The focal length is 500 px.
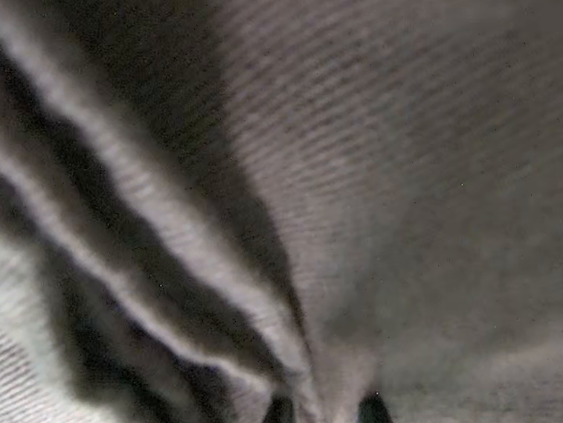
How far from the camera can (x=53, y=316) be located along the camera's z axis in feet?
0.27

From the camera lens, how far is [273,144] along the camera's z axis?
0.201ft

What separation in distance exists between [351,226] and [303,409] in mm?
40

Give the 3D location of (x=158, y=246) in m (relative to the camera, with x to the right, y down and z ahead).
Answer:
(-0.017, 0.004, 0.076)

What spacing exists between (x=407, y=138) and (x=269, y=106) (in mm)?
16

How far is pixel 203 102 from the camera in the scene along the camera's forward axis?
0.199 feet

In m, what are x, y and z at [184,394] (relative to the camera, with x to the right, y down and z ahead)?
(-0.017, 0.030, 0.097)

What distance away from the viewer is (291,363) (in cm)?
8.5

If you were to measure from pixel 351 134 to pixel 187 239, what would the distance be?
0.03 meters

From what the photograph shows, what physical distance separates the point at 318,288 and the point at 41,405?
0.06m

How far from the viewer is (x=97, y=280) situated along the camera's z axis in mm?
81

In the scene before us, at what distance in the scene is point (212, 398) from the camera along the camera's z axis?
0.10m

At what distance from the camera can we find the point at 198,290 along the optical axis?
8.0 centimetres

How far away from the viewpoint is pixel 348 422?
0.302 ft

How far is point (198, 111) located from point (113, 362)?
50 mm

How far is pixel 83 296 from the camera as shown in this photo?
83mm

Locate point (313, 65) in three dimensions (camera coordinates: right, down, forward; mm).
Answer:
(4, -15, 54)
